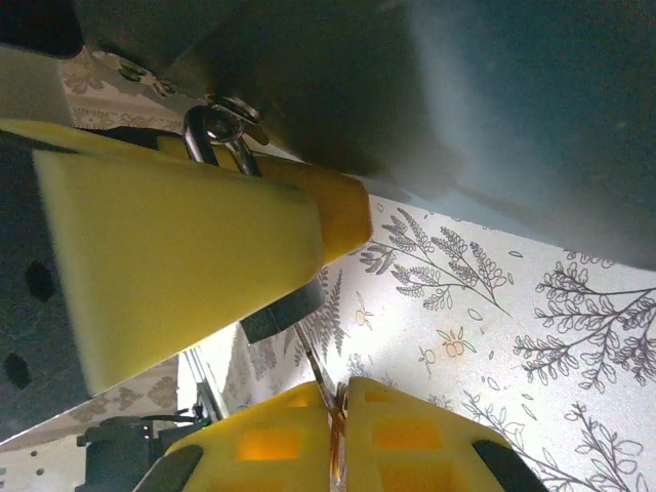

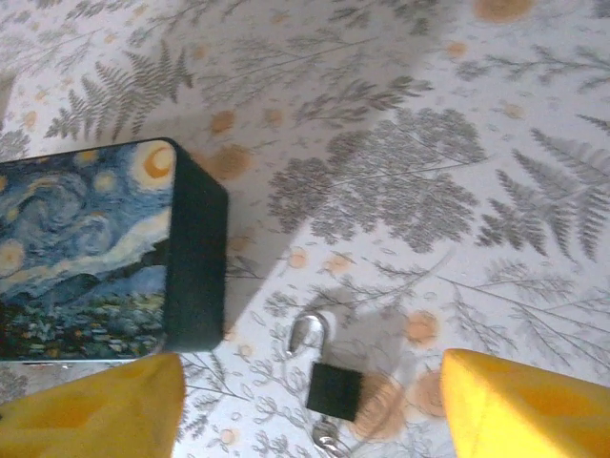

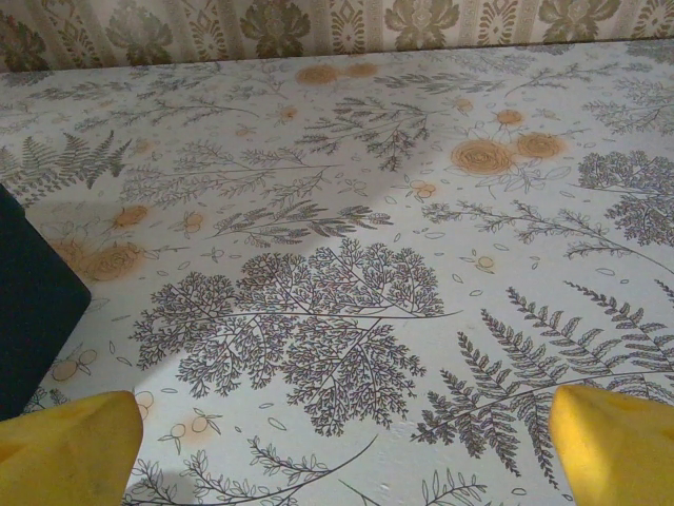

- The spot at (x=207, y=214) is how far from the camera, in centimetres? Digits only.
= 26.2
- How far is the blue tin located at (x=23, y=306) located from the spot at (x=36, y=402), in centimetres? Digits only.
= 4.5
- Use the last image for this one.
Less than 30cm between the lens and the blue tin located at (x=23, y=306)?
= yes
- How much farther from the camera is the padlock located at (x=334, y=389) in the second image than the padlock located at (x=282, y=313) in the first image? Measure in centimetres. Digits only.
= 14.4
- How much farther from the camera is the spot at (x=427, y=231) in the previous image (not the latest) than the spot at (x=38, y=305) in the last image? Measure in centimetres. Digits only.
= 6.0
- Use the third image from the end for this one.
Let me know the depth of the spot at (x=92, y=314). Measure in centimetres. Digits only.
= 5.6
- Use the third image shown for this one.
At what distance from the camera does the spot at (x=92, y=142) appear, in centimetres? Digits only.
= 33.0
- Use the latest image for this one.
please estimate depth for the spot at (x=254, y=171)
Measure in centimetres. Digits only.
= 28.8
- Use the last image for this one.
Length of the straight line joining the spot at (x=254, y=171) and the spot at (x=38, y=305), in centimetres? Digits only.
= 15.1
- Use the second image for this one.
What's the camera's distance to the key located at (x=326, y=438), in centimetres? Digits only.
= 22.7
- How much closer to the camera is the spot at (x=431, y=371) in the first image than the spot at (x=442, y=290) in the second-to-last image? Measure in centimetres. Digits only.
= 7.3
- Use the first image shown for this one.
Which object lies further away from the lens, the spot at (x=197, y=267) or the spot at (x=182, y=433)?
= spot at (x=182, y=433)
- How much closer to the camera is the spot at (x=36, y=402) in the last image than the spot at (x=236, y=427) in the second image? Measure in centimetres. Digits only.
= 5.6
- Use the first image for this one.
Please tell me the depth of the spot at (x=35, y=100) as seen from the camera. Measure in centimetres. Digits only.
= 10.5
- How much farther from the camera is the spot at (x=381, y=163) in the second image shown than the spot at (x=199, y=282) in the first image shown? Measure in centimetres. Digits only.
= 20.7
